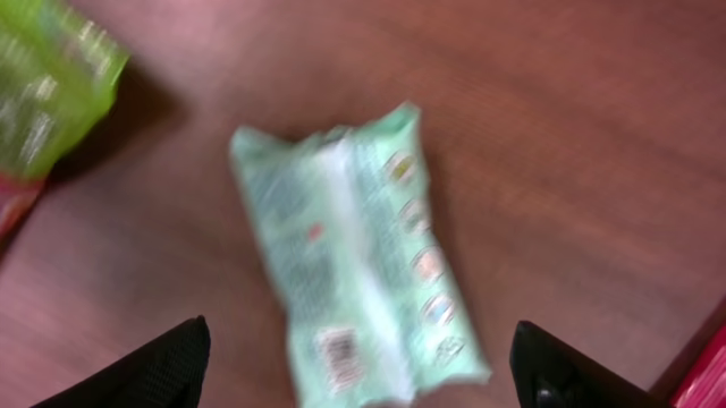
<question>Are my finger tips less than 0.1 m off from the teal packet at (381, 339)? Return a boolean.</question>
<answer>true</answer>
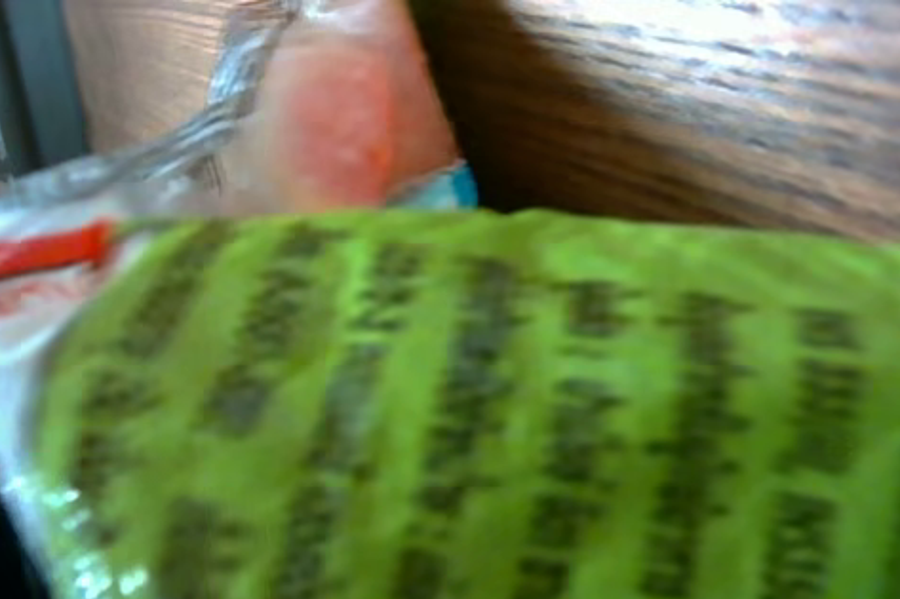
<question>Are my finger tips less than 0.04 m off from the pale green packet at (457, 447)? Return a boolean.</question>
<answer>false</answer>
